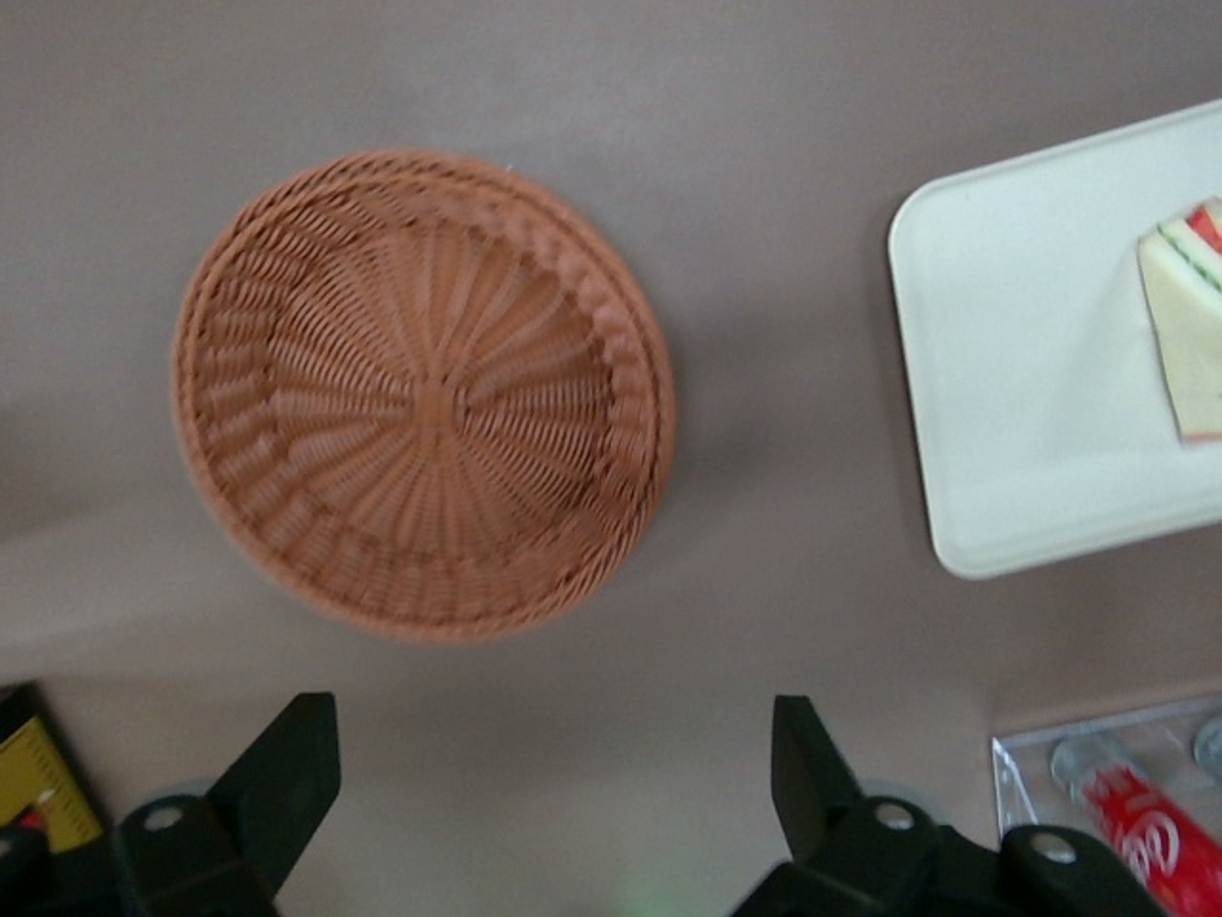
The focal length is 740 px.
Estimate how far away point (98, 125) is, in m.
0.431
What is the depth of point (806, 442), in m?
0.492
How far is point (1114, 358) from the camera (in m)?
0.473
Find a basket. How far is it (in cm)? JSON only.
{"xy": [426, 390], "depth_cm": 47.0}
